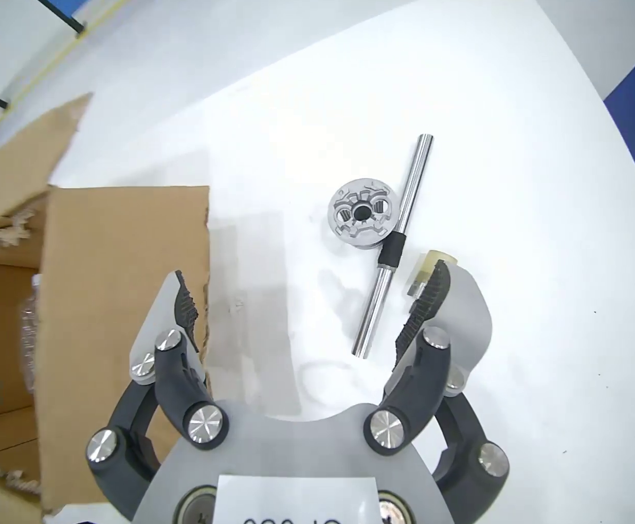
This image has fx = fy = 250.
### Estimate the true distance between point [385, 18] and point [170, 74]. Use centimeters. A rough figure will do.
121 cm

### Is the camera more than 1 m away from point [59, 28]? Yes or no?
yes

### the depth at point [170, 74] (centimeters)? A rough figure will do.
133 cm

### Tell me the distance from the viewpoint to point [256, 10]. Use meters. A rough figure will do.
1.22 m

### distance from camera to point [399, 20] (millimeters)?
987 mm

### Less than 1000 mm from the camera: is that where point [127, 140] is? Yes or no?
no

